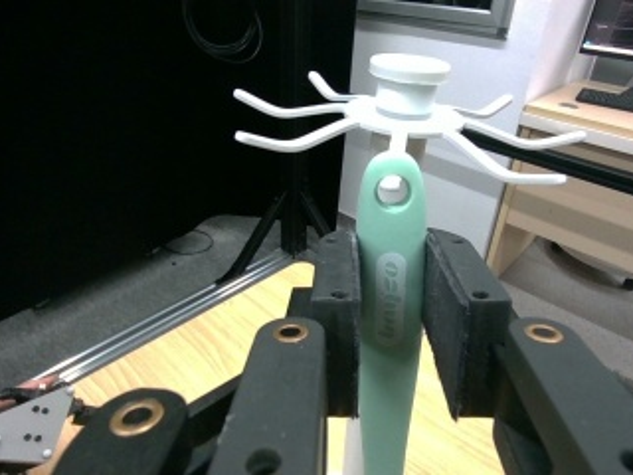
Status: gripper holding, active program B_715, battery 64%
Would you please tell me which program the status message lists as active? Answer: The active program is B_715.
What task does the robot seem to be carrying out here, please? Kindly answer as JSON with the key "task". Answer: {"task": "hanging a utensil on a rack or taking it off"}
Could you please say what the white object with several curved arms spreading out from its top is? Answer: It is a rack with hooks for hanging things.
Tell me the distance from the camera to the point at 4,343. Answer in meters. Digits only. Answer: 1.38
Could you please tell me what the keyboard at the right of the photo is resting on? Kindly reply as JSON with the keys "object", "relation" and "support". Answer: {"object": "keyboard", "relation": "on", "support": "desk"}
